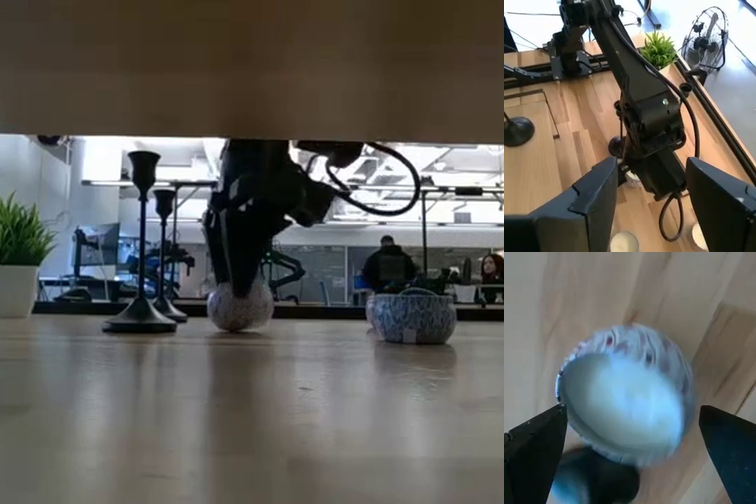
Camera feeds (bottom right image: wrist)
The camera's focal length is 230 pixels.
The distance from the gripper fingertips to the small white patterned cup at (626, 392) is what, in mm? 15mm
